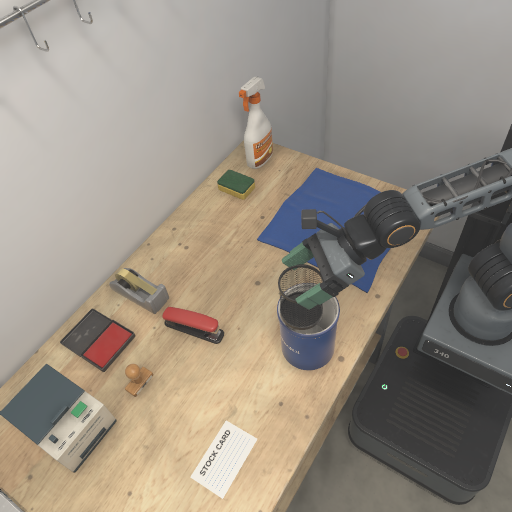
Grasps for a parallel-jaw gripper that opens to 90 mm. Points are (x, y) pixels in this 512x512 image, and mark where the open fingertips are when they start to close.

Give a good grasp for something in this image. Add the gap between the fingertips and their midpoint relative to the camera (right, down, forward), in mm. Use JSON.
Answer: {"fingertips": [[124, 384], [145, 365]], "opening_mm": 55, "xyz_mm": [-257, 252, 1031]}

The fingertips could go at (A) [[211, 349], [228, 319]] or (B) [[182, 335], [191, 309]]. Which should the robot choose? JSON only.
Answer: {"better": "B", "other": "slips"}

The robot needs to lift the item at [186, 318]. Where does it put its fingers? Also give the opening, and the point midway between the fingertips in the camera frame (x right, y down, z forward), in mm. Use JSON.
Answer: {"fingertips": [[188, 338], [194, 310]], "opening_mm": 74, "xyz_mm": [-148, 157, 1118]}

